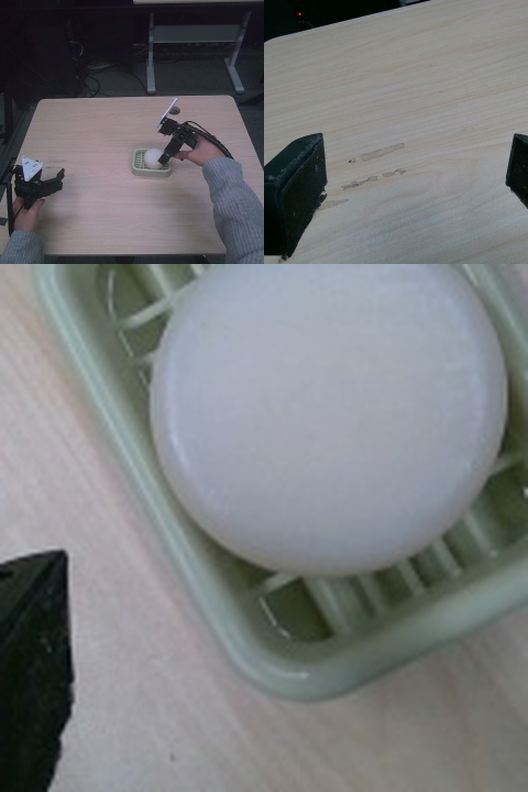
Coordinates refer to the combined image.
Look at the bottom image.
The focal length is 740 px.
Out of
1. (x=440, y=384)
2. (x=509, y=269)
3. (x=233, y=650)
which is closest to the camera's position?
(x=440, y=384)

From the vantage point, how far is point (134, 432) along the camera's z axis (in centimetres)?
15.0

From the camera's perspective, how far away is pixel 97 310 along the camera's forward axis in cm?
15.8

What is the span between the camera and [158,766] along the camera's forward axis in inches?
7.39

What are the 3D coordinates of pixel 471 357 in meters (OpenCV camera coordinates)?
(0.036, -0.029, 0.129)

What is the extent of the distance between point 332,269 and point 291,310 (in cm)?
1.0

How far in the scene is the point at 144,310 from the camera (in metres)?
0.170

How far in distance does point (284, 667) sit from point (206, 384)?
59 millimetres

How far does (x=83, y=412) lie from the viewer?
0.622ft

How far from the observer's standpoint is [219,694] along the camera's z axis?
18.6 centimetres

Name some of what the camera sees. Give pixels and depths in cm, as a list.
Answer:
- round white soap bar [332, 394]: 13.0 cm

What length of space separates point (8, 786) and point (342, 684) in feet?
0.283

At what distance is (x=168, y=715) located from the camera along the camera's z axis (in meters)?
0.187

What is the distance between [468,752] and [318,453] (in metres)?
0.093

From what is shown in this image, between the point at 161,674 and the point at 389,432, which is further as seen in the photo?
the point at 161,674

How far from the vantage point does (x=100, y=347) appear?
0.504 feet

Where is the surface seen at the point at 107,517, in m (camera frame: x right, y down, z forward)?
(-0.040, -0.003, 0.189)
